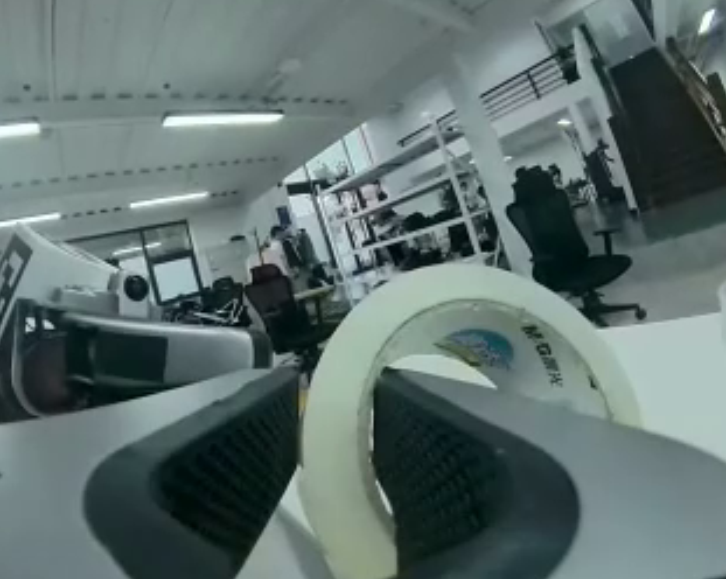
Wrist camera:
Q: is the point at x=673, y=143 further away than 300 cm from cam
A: Yes
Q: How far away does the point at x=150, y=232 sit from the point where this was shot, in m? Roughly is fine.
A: 4.63 m.
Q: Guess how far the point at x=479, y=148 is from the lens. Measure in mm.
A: Around 3088 mm.
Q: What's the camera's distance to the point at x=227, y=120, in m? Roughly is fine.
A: Somewhere near 2.58 m.
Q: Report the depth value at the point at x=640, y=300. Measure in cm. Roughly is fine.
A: Estimated at 219 cm.
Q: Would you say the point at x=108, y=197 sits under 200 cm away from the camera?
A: No
